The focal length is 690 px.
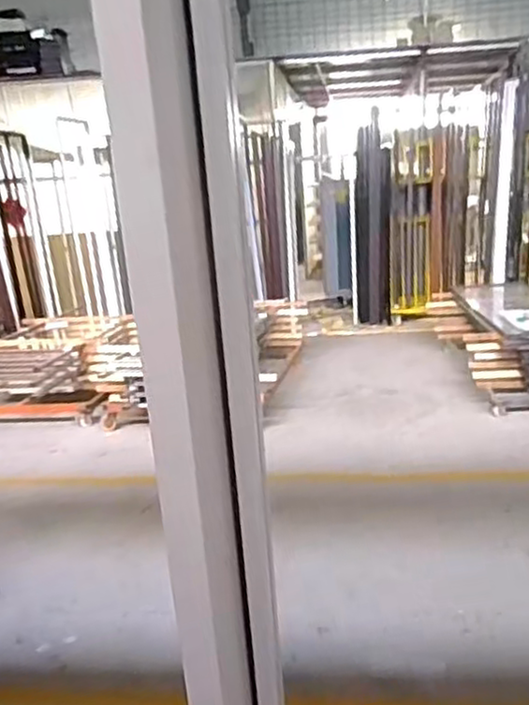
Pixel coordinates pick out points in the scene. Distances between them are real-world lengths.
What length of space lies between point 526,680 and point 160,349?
2.370m

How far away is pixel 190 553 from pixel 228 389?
11.0cm

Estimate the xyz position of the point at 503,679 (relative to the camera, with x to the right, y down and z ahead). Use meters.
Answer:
(0.807, 1.102, 2.171)

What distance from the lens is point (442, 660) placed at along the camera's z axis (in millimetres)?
2242

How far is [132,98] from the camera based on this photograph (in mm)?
266

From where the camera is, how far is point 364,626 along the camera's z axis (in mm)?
2523

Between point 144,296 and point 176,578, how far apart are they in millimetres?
132

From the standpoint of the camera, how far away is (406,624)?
2441mm

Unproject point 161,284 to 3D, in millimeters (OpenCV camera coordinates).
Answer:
(-41, -26, 280)

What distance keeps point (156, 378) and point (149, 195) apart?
0.238 feet

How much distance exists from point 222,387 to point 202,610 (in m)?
0.129

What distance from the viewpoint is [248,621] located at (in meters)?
0.431

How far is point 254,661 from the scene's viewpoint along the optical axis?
43.7 centimetres

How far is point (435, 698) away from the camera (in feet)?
6.957

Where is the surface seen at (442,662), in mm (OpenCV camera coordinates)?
(614, 1069, 2234)

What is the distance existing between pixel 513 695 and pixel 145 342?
2.339m

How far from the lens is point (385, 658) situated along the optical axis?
2264 mm

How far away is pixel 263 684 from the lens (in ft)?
1.446
